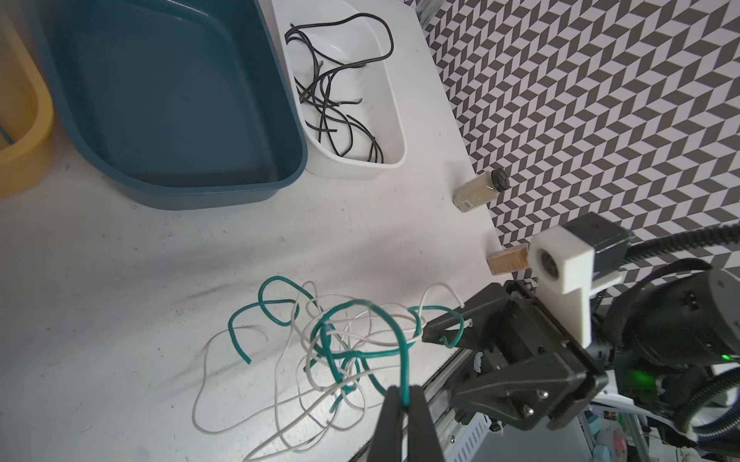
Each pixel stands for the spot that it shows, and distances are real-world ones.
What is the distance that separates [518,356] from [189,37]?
0.461 metres

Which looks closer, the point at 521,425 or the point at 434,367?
the point at 521,425

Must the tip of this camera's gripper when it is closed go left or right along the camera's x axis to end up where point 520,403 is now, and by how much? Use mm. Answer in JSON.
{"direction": "right", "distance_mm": 89}

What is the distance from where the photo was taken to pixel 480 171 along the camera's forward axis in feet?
2.206

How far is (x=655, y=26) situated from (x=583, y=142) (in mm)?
177

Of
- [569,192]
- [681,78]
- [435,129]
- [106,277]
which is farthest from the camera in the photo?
[435,129]

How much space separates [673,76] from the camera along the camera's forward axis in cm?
42.2

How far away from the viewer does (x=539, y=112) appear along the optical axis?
560mm

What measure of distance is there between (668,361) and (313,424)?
323 mm

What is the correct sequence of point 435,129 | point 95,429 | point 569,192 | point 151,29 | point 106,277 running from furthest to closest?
1. point 435,129
2. point 569,192
3. point 151,29
4. point 106,277
5. point 95,429

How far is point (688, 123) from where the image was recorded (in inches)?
16.59

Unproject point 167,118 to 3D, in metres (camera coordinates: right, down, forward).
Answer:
(-0.235, -0.127, 0.262)

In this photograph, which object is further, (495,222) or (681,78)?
(495,222)

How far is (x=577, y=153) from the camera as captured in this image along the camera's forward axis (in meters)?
0.531

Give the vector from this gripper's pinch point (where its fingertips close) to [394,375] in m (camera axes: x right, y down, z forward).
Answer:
(-0.006, 0.112, 0.271)

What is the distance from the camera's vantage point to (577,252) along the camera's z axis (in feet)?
0.510

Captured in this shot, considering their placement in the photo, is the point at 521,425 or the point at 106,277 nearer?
the point at 521,425

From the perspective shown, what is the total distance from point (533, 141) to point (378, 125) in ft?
1.207

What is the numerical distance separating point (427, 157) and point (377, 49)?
207mm

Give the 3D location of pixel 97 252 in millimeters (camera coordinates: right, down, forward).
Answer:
(-247, 0, 212)

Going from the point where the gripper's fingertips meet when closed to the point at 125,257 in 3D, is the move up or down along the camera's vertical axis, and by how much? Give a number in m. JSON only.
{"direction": "up", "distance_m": 0.047}

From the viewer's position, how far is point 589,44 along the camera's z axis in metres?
0.482

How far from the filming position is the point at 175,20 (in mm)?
289

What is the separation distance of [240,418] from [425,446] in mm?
256

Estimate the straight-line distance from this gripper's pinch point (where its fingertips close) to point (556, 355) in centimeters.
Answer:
13.8

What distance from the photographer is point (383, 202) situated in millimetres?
441

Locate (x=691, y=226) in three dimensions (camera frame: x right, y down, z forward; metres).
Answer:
(0.503, -0.046, 0.444)
